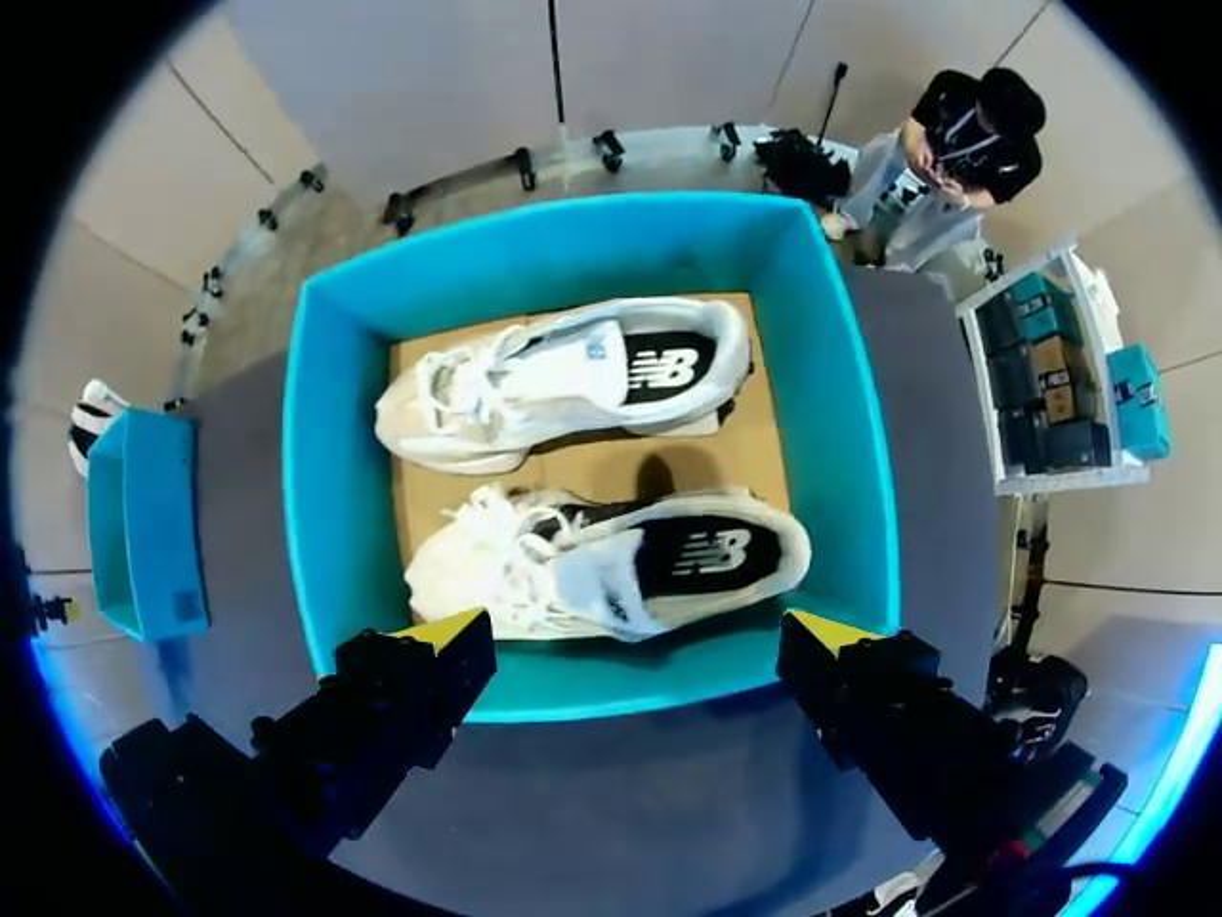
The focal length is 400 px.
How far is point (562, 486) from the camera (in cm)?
33.0
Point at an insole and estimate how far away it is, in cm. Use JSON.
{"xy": [669, 362], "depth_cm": 29.7}
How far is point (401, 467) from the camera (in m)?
0.320
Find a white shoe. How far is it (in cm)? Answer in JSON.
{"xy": [837, 224], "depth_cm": 118.9}
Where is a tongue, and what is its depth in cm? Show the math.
Pixel: (583, 363)
Opposite edges: (505, 364), (625, 364)
Apparent span = 625 - 505 = 120 px
Actual span: about 7.6 cm
Depth = focal length * actual span / apparent span = 400 * 7.6 / 120 = 25.3 cm
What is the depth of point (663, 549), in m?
0.283
